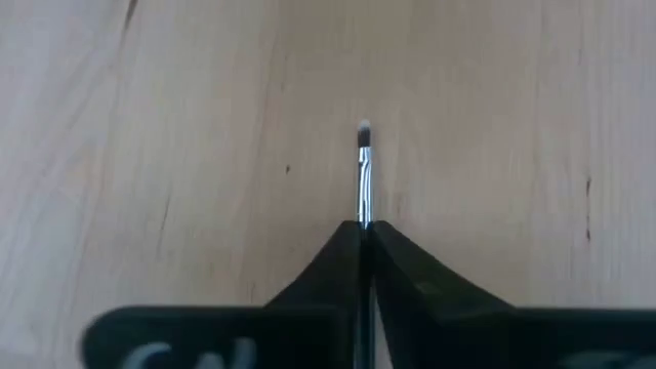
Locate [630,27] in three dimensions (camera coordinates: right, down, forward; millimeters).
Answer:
(93, -48, 100)

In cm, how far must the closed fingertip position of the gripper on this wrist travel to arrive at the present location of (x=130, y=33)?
10.2

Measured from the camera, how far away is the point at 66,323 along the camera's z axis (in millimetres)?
102

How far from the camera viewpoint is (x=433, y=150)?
10.0cm

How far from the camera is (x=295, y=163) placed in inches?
4.16

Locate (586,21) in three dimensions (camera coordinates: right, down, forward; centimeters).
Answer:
(8.0, -5.0, 10.1)

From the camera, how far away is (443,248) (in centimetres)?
9.7

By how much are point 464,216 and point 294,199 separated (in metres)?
0.052

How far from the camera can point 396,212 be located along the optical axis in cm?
9.9

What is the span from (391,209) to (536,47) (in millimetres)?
67

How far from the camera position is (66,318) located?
0.102 m

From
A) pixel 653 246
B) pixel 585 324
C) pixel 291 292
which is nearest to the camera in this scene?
pixel 585 324

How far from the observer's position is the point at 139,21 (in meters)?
0.110

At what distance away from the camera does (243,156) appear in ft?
0.344

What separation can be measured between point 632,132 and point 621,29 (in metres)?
0.032

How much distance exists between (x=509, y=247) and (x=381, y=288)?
4.1 centimetres

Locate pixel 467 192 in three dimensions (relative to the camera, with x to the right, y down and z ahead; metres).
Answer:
(0.042, 0.002, 0.098)

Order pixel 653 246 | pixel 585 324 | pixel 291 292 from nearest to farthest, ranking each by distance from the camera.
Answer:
pixel 585 324
pixel 291 292
pixel 653 246

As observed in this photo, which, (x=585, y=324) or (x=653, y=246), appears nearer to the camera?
(x=585, y=324)

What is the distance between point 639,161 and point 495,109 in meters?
0.044

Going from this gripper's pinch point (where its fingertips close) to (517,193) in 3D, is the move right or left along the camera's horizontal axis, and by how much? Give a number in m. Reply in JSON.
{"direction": "right", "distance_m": 0.046}

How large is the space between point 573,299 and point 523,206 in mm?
30

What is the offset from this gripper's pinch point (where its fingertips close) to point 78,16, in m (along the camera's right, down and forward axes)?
(-0.094, -0.075, 0.002)

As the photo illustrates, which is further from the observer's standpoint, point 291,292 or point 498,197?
point 498,197

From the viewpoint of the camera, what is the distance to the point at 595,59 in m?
0.100

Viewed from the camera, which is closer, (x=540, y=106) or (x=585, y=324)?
(x=585, y=324)
